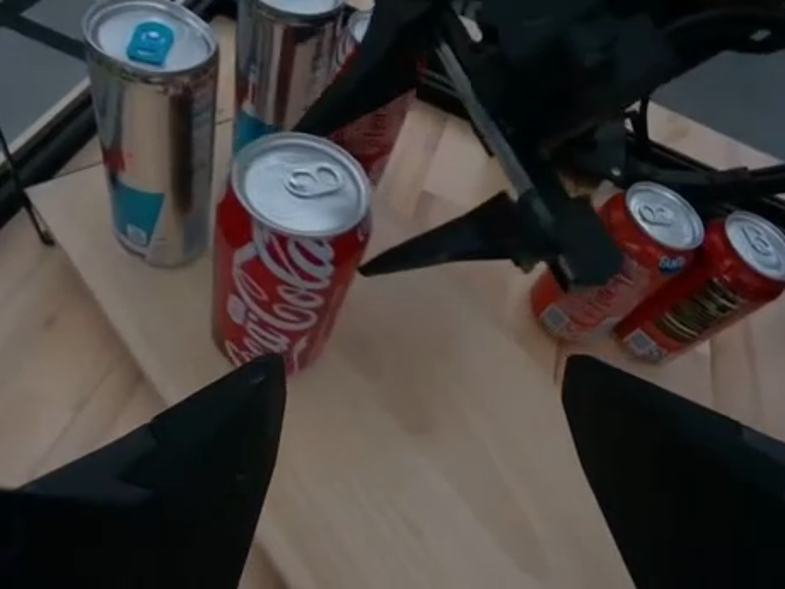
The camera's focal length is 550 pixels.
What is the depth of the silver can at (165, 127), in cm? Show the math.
True size ≈ 5.1 cm
Opposite edges: (99, 136), (214, 122)
Size in the image = √((214 - 99)² + (136 - 122)²) = 116 px
Depth = focal length × true size / size in the image = 550 × 5.1 / 116 = 24.2 cm
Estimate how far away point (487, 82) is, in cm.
24.6
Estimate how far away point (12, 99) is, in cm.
143.3
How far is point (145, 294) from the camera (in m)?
0.311
